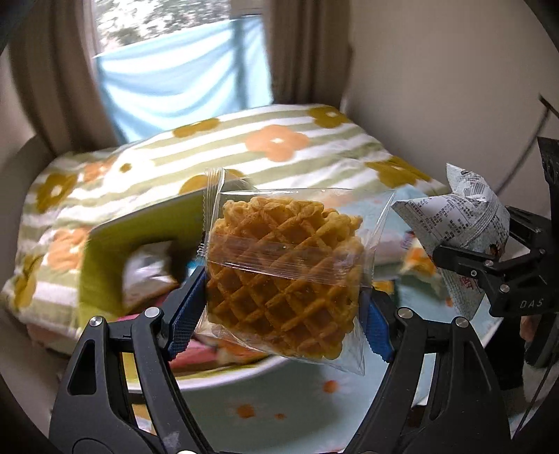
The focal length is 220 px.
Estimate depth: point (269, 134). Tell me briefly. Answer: The z-distance from the camera to point (269, 134) is 1021 millimeters.
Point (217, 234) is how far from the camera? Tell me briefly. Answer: The range from the camera to point (217, 234) is 103 millimeters.
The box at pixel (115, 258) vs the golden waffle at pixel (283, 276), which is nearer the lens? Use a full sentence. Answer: Between the box at pixel (115, 258) and the golden waffle at pixel (283, 276), the lens is nearest to the golden waffle.
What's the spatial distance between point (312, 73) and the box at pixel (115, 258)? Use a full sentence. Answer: The distance separating point (312, 73) and the box at pixel (115, 258) is roughly 1492 millimeters.
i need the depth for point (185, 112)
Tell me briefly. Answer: The distance from the camera to point (185, 112) is 1175 millimeters.
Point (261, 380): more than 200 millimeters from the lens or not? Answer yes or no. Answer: Yes.
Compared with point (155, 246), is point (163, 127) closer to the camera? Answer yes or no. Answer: No.
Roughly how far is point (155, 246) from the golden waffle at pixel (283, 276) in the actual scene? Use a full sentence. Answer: The direct distance between point (155, 246) and the golden waffle at pixel (283, 276) works out to 322 millimeters.
